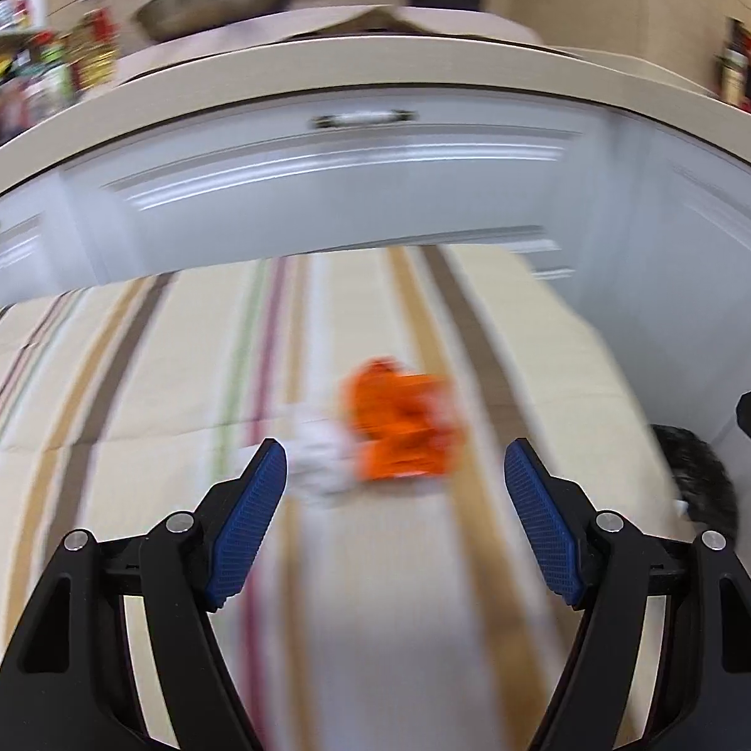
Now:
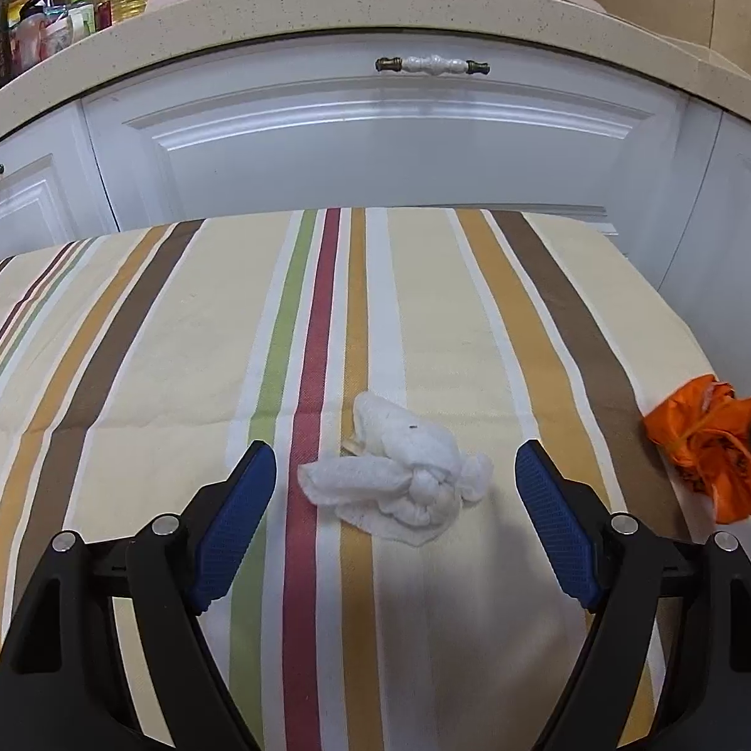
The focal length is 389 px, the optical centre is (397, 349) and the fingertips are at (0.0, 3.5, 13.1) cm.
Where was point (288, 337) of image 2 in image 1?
[241, 368]
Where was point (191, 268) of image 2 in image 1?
[172, 313]
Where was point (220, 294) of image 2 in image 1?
[193, 335]
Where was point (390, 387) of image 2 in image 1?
[317, 402]
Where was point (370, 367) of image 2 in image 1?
[305, 388]
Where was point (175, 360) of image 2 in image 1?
[161, 388]
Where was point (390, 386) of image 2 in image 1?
[317, 401]
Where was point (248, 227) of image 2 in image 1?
[214, 277]
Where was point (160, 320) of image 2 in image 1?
[149, 358]
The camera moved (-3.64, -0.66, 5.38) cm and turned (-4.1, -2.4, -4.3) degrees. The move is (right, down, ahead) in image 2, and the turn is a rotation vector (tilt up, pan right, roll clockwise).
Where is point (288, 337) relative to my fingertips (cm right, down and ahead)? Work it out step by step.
Same point in image 1: (241, 368)
Lens distortion: too large to triangulate
Depth ≈ 20.5 cm
Right of the camera ≈ -5.9 cm
Down from the camera ≈ -0.6 cm
Offset = (right, down, depth) - fingertips = (-5.9, -0.6, 20.5) - (0.0, 3.5, 13.1) = (-5.9, -4.1, 7.4) cm
If I closed now, would that point be between the fingertips? no
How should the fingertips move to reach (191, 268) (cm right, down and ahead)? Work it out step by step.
Same point in image 1: (172, 313)
Lens distortion: too large to triangulate
Depth ≈ 25.4 cm
Right of the camera ≈ -15.3 cm
Down from the camera ≈ -6.0 cm
Offset = (right, down, depth) - fingertips = (-15.3, -6.0, 25.4) - (0.0, 3.5, 13.1) = (-15.3, -9.5, 12.3) cm
If I closed now, would that point be between the fingertips? no
